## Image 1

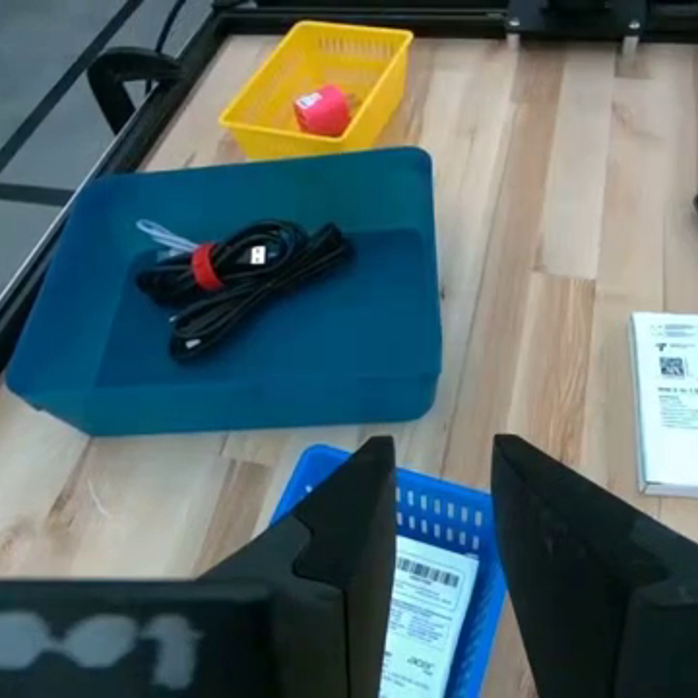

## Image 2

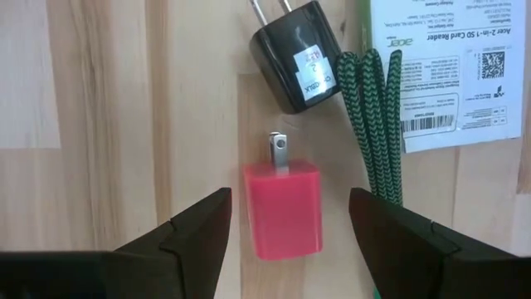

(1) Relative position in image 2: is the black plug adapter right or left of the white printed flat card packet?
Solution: Left.
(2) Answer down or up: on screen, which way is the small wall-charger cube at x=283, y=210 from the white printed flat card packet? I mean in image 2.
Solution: Down.
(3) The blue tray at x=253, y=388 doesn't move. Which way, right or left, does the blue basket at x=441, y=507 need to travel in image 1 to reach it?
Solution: Left.
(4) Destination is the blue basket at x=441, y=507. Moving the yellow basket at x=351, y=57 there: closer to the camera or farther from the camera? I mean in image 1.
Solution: Closer.
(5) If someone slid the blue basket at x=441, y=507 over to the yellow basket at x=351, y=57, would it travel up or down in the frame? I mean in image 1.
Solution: Up.
